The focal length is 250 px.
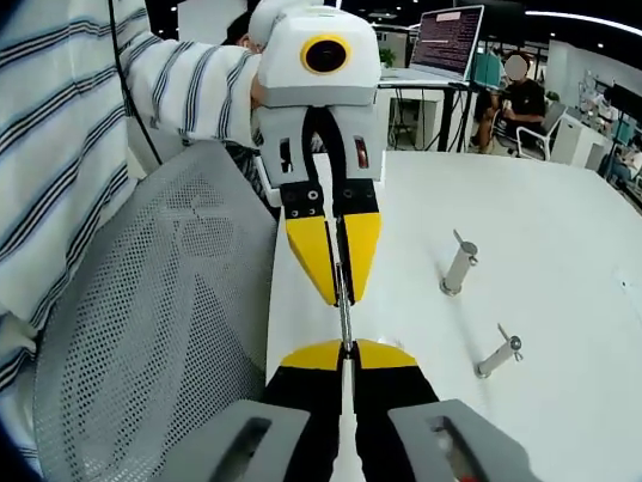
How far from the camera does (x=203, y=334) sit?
0.216 m

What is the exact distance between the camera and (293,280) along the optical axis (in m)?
0.285

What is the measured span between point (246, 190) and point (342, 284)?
25.5cm

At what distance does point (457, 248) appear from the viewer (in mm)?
306

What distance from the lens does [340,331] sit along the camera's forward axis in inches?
9.24

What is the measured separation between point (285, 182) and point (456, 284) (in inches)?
8.31

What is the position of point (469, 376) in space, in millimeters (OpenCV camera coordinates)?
(135, 128, 181)

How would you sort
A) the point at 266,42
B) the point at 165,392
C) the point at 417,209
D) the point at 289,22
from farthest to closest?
the point at 417,209 > the point at 165,392 > the point at 266,42 > the point at 289,22

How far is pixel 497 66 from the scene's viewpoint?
42.77 inches

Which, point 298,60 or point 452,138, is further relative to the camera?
point 452,138

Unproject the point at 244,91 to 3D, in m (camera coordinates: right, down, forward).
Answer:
(-0.071, -0.133, 0.191)

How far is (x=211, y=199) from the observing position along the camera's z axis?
274mm

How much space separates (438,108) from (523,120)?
0.761 m

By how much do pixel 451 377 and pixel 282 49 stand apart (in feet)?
0.914

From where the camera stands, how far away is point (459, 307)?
0.784 feet

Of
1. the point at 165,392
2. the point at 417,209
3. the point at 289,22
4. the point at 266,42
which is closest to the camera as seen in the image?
the point at 289,22

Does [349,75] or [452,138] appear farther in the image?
[452,138]

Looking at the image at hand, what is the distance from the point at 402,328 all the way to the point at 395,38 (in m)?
5.871

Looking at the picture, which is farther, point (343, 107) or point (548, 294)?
point (548, 294)

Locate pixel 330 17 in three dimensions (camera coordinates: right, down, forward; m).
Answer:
(0.003, -0.118, 0.095)

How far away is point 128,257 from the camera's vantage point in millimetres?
169

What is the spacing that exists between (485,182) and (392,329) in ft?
1.310

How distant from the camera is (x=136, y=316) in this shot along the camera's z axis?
15.9 cm
